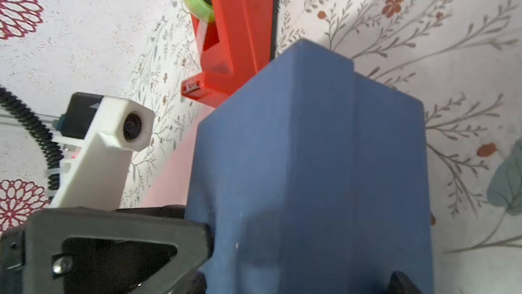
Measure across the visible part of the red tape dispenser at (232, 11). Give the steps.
Actual span: about 8.0 cm
Edge pixels: (189, 10), (276, 13)
Span in pixels = sqrt((276 - 189)^2 + (13 - 10)^2) = 87 px
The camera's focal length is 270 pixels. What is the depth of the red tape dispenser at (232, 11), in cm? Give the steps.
Depth = focal length * actual span / span in pixels = 270 * 8.0 / 87 = 24.8 cm
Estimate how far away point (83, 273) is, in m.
0.128
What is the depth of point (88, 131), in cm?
18.1
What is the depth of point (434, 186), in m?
0.150
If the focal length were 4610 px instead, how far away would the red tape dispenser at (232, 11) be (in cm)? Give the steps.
Depth = focal length * actual span / span in pixels = 4610 * 8.0 / 87 = 423.9 cm
